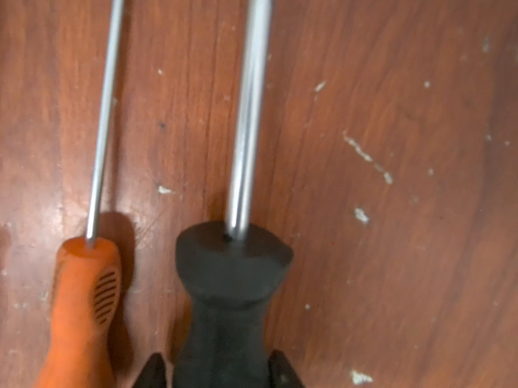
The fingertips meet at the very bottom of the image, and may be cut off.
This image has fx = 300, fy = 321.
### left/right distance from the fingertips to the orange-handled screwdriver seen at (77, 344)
left 4.0 cm

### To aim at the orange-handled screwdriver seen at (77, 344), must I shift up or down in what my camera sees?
up

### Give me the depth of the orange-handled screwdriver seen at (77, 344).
8.1 cm

